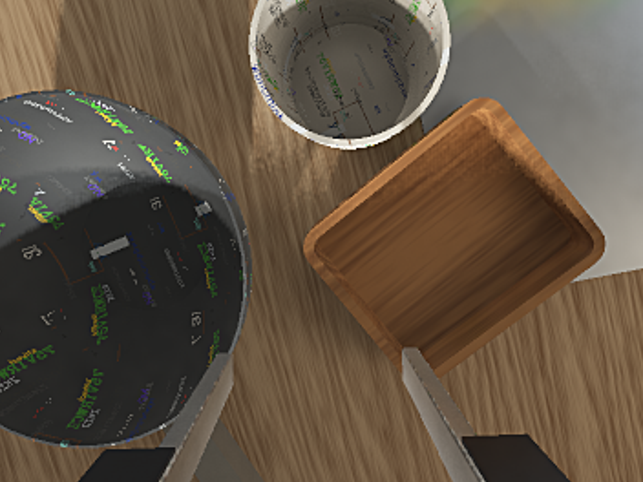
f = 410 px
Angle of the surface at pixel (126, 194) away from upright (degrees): 89
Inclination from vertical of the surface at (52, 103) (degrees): 9
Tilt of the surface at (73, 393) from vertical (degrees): 23
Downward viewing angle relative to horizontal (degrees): 79
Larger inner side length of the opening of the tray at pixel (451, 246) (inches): 5.0
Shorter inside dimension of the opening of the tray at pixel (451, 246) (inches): 4.1
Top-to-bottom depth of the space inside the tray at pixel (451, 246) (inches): 1.0
